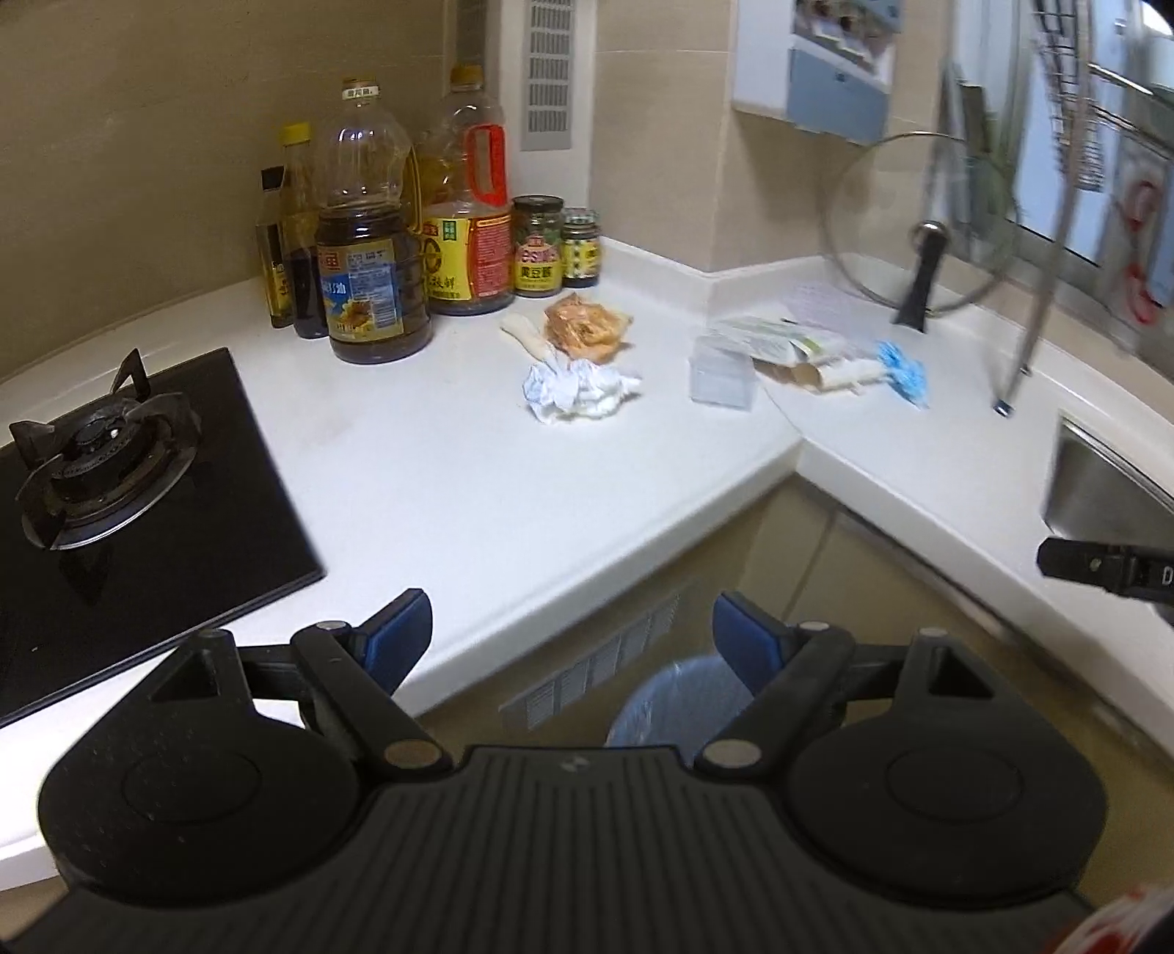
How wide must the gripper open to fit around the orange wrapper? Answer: Just about 8.3 centimeters.
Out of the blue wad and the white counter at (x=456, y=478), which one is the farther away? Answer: It would be the blue wad.
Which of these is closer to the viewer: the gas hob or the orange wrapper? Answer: The gas hob.
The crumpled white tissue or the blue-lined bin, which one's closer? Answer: The crumpled white tissue is the nearer one.
